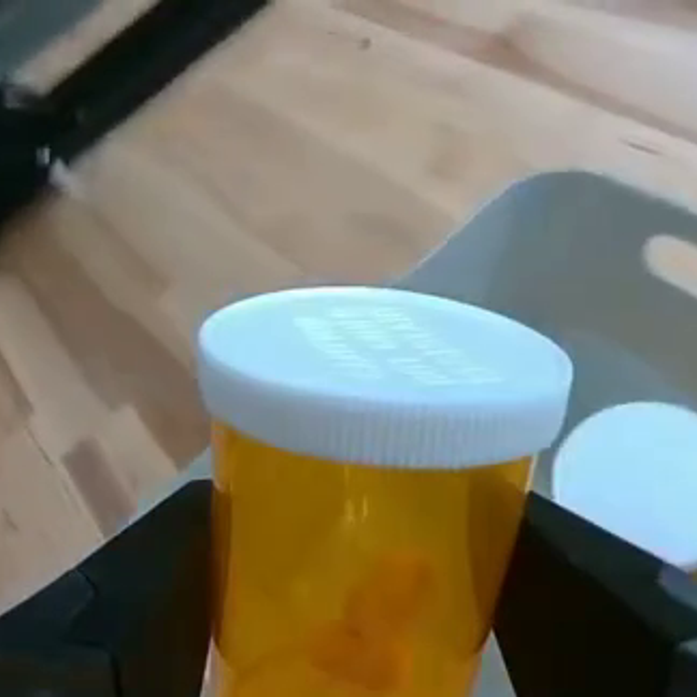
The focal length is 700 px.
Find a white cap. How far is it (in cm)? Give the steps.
Location: (388, 377)
Edge pixels: (201, 357), (566, 397)
Size in pixels = √((566 - 201)² + (397 - 357)²) = 367 px
True size ≈ 4.2 cm
Distance = focal length · true size / size in pixels = 700 · 4.2 / 367 = 8.0 cm
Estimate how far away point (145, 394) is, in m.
0.351
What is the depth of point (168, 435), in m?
0.331
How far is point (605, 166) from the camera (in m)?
0.316
